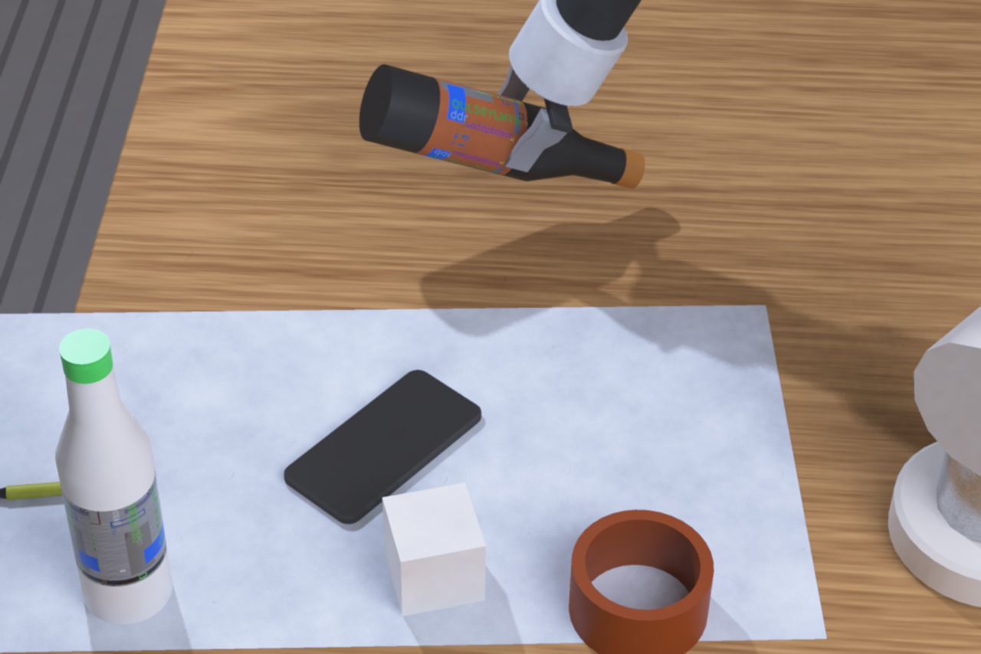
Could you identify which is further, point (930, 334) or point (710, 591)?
point (930, 334)

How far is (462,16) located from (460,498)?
633 mm

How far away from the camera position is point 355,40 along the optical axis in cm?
183.4

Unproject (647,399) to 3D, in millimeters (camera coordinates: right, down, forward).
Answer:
(116, 54, 1517)

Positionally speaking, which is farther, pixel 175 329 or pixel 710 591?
pixel 175 329

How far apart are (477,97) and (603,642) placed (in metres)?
0.451

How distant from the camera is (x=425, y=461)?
1462 millimetres

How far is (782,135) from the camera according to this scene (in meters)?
1.744

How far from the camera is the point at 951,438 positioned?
4.312 feet

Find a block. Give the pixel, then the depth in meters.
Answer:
[434,549], 1.338 meters

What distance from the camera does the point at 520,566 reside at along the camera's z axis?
1402mm

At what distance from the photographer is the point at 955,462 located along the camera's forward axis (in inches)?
53.42

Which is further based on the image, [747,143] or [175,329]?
[747,143]

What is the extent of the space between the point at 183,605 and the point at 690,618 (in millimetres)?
339

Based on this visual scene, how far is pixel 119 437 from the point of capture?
1259mm

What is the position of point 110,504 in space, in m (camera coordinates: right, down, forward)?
(-0.237, 0.111, 1.279)

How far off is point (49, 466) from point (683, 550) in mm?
457

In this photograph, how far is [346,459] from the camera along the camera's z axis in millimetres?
1459
